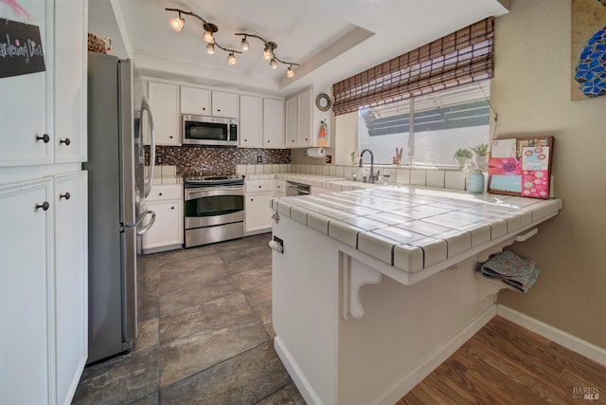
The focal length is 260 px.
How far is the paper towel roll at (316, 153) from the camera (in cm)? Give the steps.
Opposite edges: (306, 152), (326, 152)
True span ≈ 29.0 cm
Apparent span = 326 - 306 = 20 px
Depth = focal length · true span / apparent span = 260 · 29.0 / 20 = 377.0 cm
